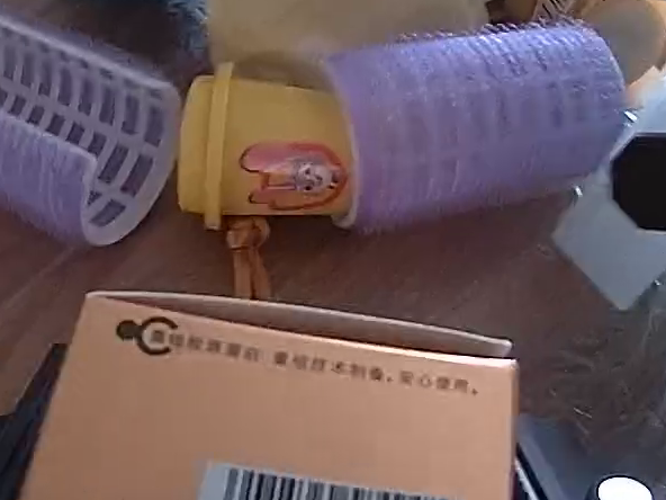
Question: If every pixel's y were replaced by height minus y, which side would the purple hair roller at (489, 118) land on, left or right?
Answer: Right

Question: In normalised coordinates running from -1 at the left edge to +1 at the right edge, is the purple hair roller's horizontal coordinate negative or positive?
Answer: Positive

